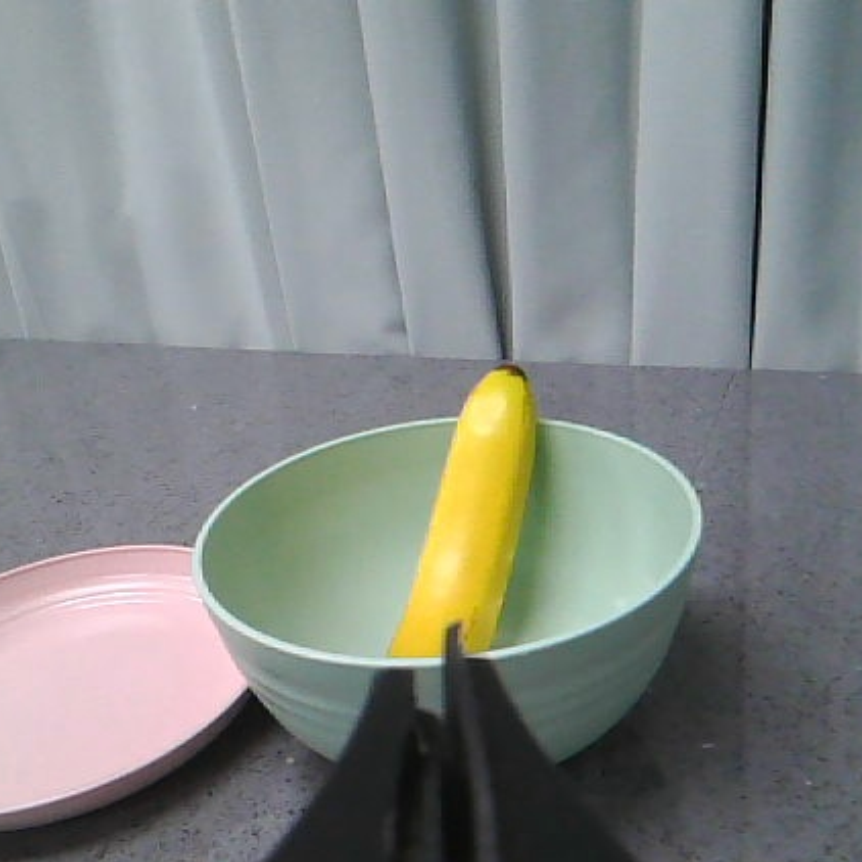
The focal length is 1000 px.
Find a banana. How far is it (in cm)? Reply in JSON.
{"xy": [468, 556], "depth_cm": 42.6}
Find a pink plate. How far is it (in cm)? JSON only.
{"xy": [50, 689], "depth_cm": 47.9}
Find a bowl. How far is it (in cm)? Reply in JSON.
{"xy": [305, 556], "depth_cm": 46.4}
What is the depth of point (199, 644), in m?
0.488
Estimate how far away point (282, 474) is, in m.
0.457
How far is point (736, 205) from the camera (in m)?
0.727
